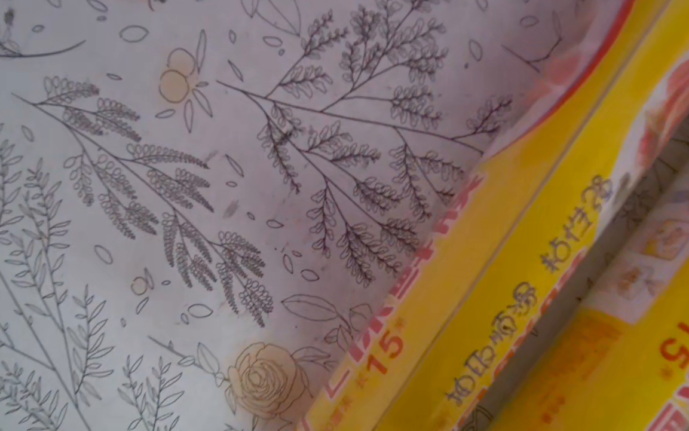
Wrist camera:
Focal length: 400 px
larger camera distance the spot at pixel (351, 193) or the yellow roll at (383, 345): The spot at pixel (351, 193)
camera depth of the spot at pixel (573, 256): 11.1cm
depth reading for the spot at pixel (225, 42): 14.5cm
the spot at pixel (566, 257) camera distance: 11.0cm
camera range to the spot at pixel (611, 37): 11.9cm
the yellow roll at (383, 345) distance from the spot at pixel (214, 403): 7.0cm
more remote of the spot at pixel (502, 303) and the spot at pixel (214, 403): The spot at pixel (214, 403)
